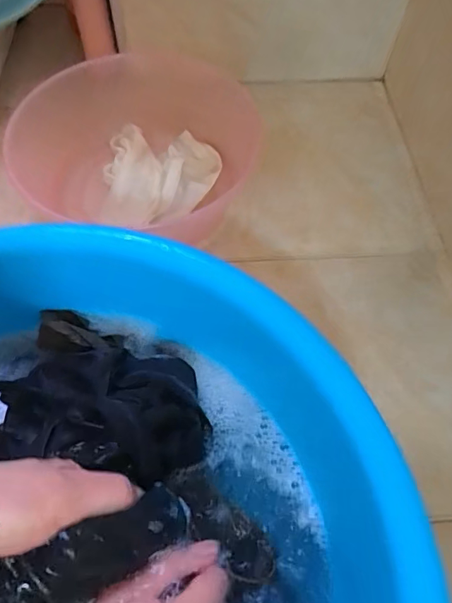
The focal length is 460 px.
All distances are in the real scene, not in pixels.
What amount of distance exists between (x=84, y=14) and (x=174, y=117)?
211mm

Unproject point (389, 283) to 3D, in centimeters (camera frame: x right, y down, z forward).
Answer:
(19.8, -2.2, 55.4)

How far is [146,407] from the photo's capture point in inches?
13.44

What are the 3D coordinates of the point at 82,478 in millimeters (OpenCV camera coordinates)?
(-76, 94, 242)

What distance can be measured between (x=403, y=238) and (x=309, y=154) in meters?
0.20

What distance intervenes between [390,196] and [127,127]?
0.38 meters

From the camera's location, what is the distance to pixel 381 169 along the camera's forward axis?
654mm

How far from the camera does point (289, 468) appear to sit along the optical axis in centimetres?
37.3

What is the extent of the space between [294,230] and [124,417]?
1.189 feet

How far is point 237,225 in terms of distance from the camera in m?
0.58

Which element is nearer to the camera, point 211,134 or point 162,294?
point 162,294

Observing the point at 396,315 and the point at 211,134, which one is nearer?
the point at 396,315

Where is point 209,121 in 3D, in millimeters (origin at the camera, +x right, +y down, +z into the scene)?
(-22, -249, 628)

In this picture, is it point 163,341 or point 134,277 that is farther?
point 163,341

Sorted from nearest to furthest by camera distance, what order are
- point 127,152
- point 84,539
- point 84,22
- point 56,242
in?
1. point 84,539
2. point 56,242
3. point 127,152
4. point 84,22

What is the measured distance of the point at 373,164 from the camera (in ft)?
2.16

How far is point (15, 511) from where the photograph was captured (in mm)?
216

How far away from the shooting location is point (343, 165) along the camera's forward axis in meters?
0.66

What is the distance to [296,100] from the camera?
75.8 cm

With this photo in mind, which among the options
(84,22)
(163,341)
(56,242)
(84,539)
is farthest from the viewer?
(84,22)

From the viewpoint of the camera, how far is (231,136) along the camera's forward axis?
0.65 metres

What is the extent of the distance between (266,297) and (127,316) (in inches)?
5.58

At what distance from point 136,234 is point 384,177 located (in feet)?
1.39
